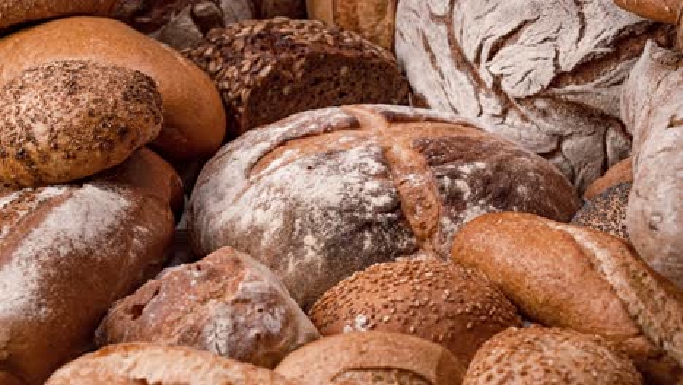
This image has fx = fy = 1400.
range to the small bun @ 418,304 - 65 centimeters
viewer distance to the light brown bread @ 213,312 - 64 centimeters
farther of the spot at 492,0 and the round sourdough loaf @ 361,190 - the spot at 492,0
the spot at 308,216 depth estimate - 75 centimeters
